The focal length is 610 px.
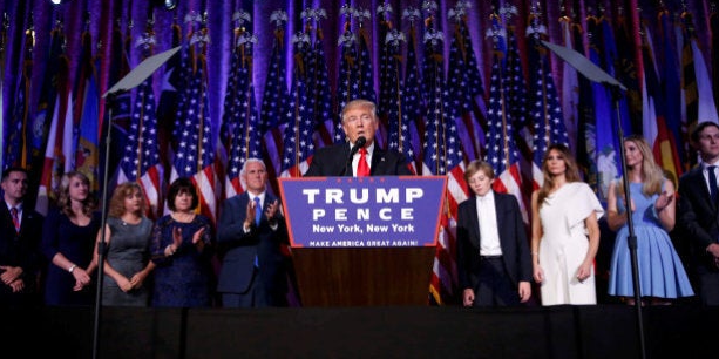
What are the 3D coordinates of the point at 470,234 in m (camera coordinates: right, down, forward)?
(0.73, 0.36, 4.00)

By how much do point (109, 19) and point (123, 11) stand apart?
15 centimetres

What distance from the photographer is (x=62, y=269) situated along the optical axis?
4.15m

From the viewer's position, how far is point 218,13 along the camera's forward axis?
584 cm

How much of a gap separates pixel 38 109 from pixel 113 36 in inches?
37.8

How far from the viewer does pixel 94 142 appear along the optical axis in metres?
5.45

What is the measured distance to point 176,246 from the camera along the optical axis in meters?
3.87

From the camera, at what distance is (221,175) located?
5.37 meters

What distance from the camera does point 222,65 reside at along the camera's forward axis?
224 inches

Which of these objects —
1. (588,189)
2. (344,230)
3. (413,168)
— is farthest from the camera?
(413,168)

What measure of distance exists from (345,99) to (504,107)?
4.61 feet

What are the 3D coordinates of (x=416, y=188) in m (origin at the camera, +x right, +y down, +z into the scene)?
(0.20, 0.03, 2.13)

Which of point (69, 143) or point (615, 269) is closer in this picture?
point (615, 269)

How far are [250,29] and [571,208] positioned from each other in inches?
136

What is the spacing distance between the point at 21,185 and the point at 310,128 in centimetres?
228

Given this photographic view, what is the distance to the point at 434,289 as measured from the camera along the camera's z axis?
5.04 m

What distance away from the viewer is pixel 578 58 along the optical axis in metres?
2.60

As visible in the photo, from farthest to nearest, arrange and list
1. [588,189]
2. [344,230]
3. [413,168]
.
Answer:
1. [413,168]
2. [588,189]
3. [344,230]

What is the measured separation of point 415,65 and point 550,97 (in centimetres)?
122

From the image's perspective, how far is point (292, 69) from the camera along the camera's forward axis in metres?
5.65

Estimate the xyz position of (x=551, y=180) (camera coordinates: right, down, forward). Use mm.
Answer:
(1265, 4, 4020)

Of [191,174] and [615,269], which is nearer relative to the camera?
[615,269]
